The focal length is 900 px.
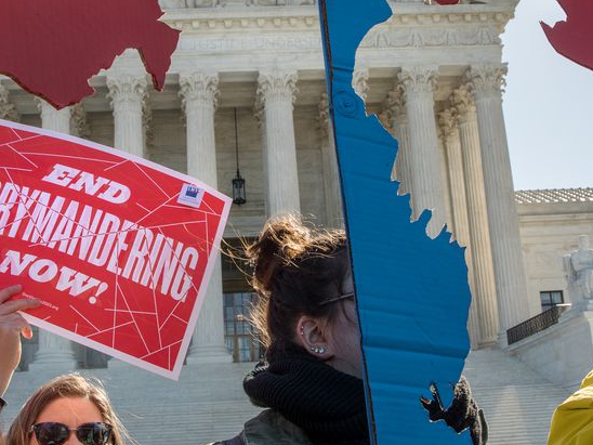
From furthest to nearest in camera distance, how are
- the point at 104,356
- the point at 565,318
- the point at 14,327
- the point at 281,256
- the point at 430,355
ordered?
1. the point at 104,356
2. the point at 565,318
3. the point at 14,327
4. the point at 281,256
5. the point at 430,355

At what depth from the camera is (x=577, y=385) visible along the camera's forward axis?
20.0 m

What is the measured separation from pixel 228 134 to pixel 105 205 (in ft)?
98.7

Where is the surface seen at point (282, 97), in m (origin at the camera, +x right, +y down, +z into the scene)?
(-0.45, -4.04, 29.18)

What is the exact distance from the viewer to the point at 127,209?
346cm

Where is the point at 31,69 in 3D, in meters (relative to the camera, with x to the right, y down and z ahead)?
(-0.59, -0.34, 2.00)

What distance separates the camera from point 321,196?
1290 inches

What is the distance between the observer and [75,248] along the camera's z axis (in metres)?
3.41

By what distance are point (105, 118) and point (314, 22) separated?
27.2ft

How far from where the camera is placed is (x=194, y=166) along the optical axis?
92.1 feet

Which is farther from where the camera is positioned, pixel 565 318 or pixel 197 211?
pixel 565 318

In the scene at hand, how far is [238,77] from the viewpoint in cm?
2972

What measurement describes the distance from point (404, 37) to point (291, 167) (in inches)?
225

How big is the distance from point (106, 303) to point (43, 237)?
35 cm

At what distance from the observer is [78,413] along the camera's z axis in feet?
12.4

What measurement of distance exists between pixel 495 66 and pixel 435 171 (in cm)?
407

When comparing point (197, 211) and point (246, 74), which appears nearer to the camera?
point (197, 211)

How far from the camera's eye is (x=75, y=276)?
3.41 metres

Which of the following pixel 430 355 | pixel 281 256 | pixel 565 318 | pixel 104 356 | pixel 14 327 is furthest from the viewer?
pixel 104 356

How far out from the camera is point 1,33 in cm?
198

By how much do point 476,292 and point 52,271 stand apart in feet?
88.1

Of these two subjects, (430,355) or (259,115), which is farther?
(259,115)

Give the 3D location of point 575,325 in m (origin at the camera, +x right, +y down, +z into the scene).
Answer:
(6.31, 2.32, 20.67)
